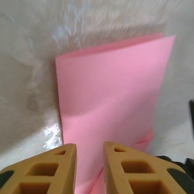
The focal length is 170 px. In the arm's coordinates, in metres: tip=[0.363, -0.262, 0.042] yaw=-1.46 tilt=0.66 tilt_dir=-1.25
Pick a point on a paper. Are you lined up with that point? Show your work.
Paper: at (111, 92)
Going straight down, the gripper lands at: (66, 129)
Error right in the picture ≈ 0.037 m
Error up in the picture ≈ 0.018 m
Picture right, in the arm's axes = (cos(yaw), sin(yaw)) = (cos(-1.46), sin(-1.46)) = (0.111, -0.994)
Picture up, in the arm's axes = (-sin(yaw), cos(yaw)) = (0.994, 0.111)
Move = error right × picture right + error up × picture up = 0.037 × (0.111, -0.994) + 0.018 × (0.994, 0.111) = (0.022, -0.035) m
Goal = tip + move = (0.363, -0.262) + (0.022, -0.035) = (0.385, -0.297) m
Distance to move = √(0.022² + (-0.035)²) = 0.041 m
Lined up (within 0.02 m)? 0.041 ≥ 0.02, so no
